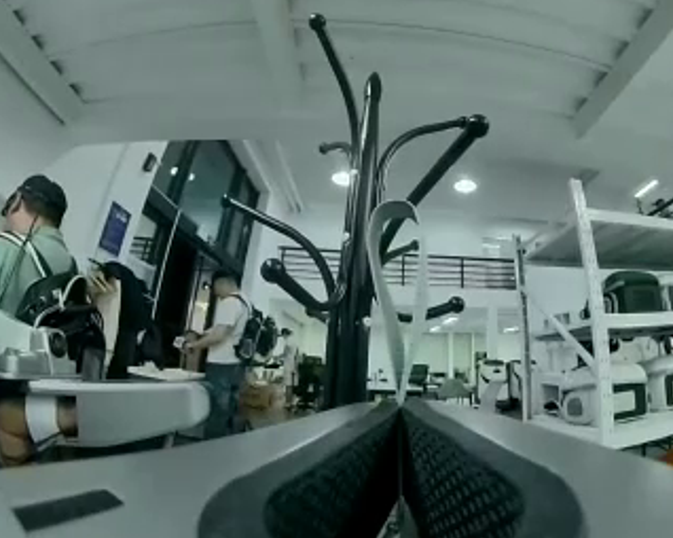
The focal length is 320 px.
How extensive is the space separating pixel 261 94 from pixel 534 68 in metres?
1.73

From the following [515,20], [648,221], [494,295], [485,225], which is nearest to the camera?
[648,221]

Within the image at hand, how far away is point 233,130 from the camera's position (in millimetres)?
2042

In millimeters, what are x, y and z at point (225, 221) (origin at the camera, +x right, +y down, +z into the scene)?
(-1838, -759, 5251)

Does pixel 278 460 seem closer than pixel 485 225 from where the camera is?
Yes

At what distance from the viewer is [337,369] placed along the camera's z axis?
13.70 inches

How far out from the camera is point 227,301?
2.76m

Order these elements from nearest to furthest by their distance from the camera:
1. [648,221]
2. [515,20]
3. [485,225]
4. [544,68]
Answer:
[648,221] → [515,20] → [544,68] → [485,225]

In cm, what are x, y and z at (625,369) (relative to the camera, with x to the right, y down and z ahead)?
(112.0, 43.6, 94.2)

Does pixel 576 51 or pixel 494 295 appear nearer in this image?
pixel 576 51

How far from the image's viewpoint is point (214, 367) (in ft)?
8.38

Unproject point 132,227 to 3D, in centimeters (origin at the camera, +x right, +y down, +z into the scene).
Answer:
(-212.1, -38.8, 314.3)

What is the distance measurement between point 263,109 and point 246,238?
13.037 feet

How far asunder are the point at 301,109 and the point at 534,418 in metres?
2.17

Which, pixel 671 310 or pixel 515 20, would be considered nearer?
pixel 671 310

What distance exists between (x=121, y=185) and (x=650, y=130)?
182.92 inches

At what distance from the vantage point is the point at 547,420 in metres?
1.25

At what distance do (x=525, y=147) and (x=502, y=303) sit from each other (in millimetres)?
5316

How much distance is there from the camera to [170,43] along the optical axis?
164.6 centimetres

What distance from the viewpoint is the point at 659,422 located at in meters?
0.79

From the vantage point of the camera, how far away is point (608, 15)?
3.165ft

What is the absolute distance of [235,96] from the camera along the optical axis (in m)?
1.98

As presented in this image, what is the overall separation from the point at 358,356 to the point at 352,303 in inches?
2.32
